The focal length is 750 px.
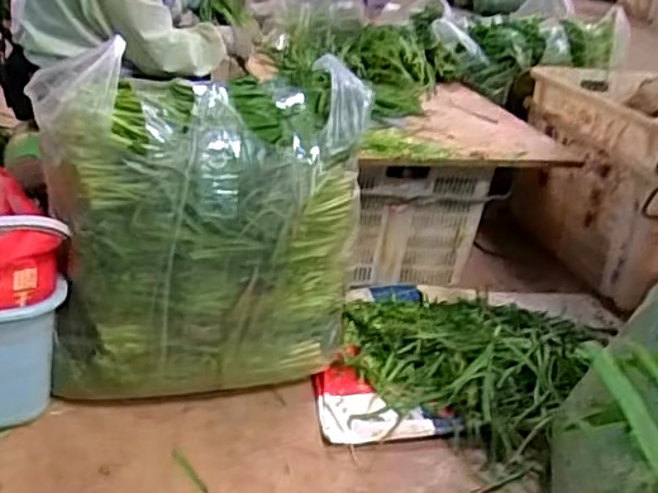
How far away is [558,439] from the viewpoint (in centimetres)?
133.4

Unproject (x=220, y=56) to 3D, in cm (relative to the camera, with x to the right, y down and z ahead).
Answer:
(-25.4, -44.5, 173.3)

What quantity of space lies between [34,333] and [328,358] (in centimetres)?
53.2

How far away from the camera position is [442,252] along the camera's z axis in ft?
5.62

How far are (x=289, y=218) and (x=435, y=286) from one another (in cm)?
67.3

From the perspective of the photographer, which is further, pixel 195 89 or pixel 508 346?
pixel 508 346

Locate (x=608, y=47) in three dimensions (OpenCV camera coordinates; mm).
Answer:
(727, -522, 2018)

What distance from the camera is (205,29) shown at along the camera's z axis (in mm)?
1626

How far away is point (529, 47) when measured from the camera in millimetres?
1910

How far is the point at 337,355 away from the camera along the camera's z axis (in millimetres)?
1439

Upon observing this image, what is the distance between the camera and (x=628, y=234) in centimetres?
172.2

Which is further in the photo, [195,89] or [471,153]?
[471,153]

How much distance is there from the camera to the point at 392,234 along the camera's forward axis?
1654 millimetres

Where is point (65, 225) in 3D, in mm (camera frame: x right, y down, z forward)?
(-409, -32, 1131)

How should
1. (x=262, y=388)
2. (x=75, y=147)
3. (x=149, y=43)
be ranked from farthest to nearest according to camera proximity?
(x=149, y=43)
(x=262, y=388)
(x=75, y=147)

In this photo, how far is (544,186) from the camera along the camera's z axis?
1994 mm

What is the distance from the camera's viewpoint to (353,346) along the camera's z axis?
1504 millimetres

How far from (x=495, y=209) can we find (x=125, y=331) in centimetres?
119.2

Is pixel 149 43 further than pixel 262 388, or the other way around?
pixel 149 43

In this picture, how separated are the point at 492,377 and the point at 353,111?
573 mm

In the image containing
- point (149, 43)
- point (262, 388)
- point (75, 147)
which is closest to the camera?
point (75, 147)

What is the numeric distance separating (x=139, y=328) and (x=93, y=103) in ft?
1.27

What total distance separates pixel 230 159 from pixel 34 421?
579 mm
